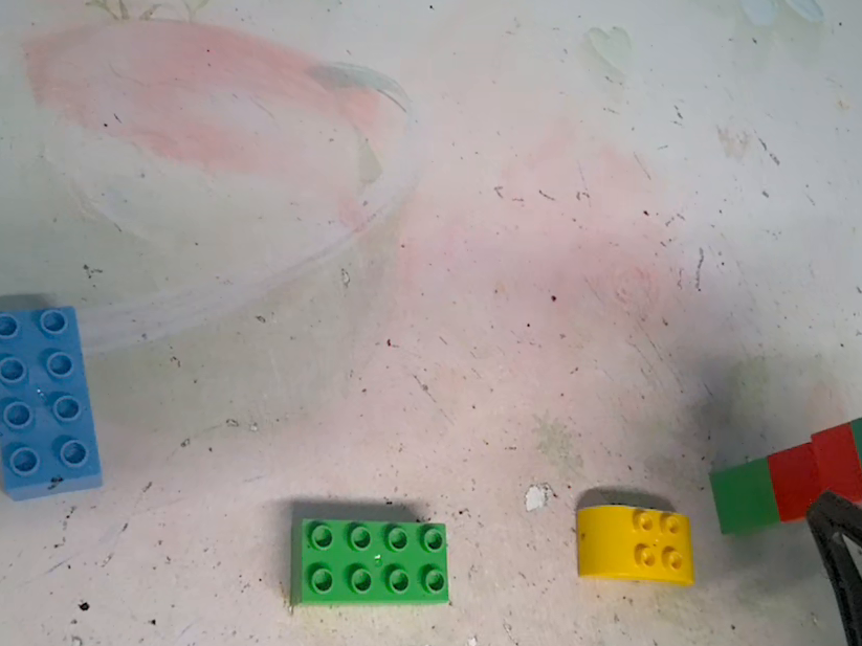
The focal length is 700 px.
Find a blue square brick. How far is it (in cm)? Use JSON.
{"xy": [31, 339], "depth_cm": 26.2}
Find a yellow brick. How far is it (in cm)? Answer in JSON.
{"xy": [633, 539], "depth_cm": 33.8}
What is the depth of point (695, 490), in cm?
38.4
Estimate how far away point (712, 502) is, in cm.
38.7
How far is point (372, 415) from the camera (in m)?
0.326
